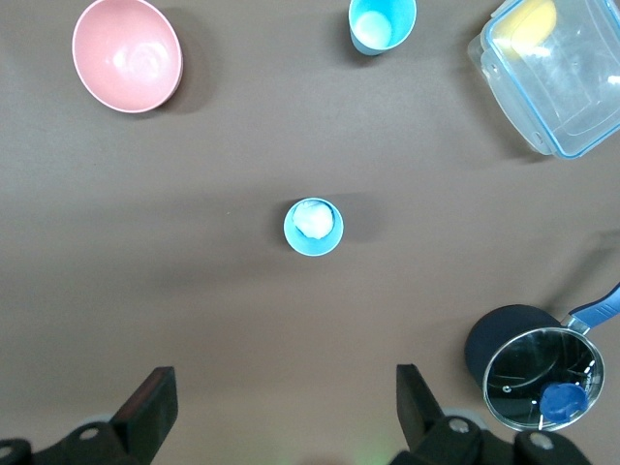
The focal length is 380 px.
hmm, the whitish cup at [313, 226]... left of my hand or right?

right

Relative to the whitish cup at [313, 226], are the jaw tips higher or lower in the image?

lower

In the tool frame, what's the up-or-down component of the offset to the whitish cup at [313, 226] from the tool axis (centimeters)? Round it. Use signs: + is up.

3

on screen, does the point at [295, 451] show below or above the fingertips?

below

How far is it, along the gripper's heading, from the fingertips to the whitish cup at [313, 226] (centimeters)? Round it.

38

